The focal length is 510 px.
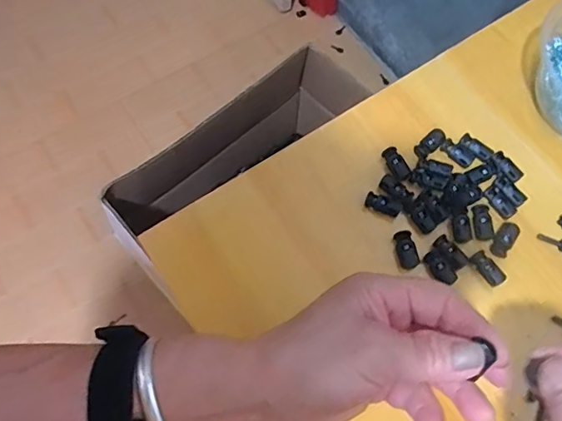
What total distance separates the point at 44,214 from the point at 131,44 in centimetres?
41.6

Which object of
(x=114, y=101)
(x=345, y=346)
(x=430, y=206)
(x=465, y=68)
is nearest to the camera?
(x=345, y=346)

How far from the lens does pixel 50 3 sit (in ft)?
3.864

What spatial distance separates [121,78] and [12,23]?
0.296 m

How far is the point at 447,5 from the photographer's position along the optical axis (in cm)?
82.1

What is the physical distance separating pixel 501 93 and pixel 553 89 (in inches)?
1.79

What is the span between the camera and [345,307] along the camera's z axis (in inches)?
9.77

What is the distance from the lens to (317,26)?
3.760 feet

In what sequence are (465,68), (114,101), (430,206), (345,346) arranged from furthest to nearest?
(114,101)
(465,68)
(430,206)
(345,346)

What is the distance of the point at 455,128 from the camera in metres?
0.410

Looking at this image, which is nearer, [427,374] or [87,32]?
[427,374]

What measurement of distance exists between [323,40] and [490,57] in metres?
0.738

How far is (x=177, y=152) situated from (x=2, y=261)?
1.643ft

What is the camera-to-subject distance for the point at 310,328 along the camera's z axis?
0.242 metres

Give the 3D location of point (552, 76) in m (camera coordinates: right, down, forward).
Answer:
(0.218, -0.108, 0.406)

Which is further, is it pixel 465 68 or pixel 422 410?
pixel 465 68

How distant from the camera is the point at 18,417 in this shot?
0.238m

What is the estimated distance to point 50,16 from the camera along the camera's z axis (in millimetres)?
1162

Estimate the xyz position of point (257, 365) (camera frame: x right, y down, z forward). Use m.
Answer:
(-0.010, 0.069, 0.230)

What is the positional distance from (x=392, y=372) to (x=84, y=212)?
0.831 meters

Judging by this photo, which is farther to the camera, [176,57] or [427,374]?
[176,57]

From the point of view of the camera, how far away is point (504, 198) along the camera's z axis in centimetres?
38.9

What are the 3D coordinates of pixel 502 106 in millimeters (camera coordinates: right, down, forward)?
(190, -89, 434)
